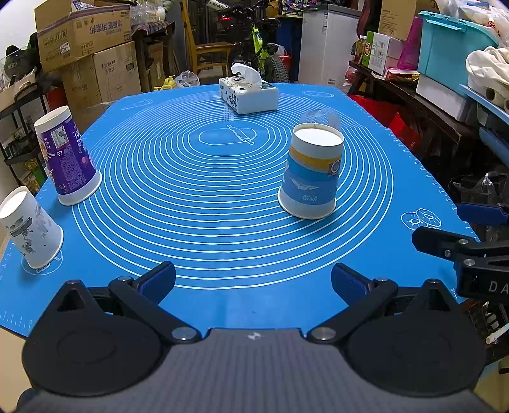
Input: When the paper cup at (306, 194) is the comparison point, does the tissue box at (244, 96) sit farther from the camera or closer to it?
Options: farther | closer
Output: farther
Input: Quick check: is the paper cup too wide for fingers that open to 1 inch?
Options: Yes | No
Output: Yes
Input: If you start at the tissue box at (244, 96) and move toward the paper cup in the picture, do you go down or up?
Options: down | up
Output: down
